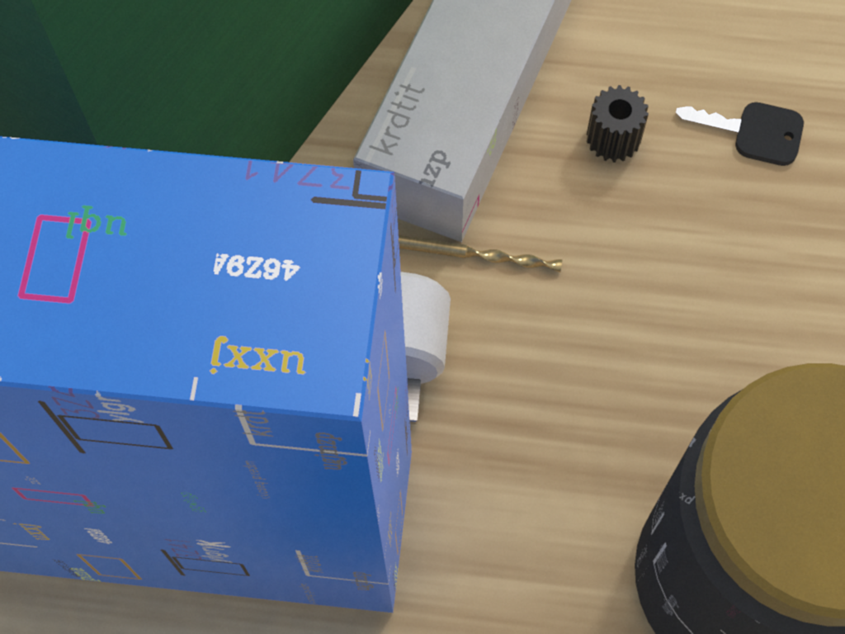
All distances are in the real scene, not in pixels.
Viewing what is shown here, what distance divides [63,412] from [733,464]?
0.181m

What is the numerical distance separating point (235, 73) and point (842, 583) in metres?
0.256

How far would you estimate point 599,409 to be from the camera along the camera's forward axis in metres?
0.505

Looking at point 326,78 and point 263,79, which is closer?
point 263,79

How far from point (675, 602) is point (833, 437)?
82 mm

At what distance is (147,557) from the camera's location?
1.421 feet

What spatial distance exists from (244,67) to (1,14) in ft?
0.388

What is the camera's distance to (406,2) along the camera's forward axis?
57.2 cm

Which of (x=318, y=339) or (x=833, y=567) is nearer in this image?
(x=318, y=339)

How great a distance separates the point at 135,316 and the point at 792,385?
0.189 m

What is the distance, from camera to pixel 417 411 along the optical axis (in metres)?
0.495

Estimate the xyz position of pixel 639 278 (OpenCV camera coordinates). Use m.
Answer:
(0.084, -0.015, 0.526)

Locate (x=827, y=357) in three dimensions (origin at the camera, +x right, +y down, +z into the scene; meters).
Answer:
(0.153, 0.015, 0.512)

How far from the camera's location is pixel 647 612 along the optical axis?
465 mm

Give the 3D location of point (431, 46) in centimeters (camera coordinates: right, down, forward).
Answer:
(0.4, -10.5, 52.4)

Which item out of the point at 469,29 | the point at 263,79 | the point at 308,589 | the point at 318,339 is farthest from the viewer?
the point at 469,29

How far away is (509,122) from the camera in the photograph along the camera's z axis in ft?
1.760

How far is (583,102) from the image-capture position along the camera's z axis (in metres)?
0.557

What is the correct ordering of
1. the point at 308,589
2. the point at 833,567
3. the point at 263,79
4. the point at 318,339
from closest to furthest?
1. the point at 318,339
2. the point at 833,567
3. the point at 308,589
4. the point at 263,79

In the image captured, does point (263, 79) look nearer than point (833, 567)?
No

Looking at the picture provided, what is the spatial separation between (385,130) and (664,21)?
0.470 ft

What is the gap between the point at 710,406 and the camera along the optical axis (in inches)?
19.90

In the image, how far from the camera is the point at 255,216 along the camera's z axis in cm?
29.8
